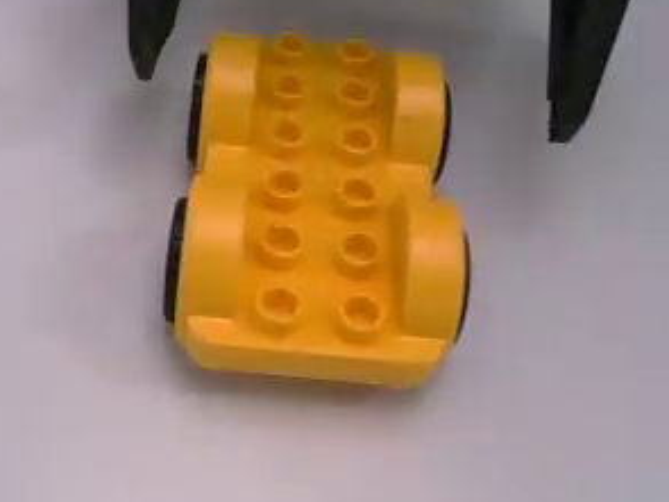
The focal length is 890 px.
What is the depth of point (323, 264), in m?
0.182
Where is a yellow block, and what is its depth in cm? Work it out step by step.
Position in the image: (320, 262)
Opposite edges: (188, 195), (461, 221)
Size in pixels = sqrt((461 - 188)^2 + (221 - 195)^2) = 274 px
Physical size: about 5.5 cm
Distance = focal length * physical size / size in pixels = 890 * 5.5 / 274 = 17.9 cm
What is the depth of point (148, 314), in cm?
19.5
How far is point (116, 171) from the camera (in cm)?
22.0
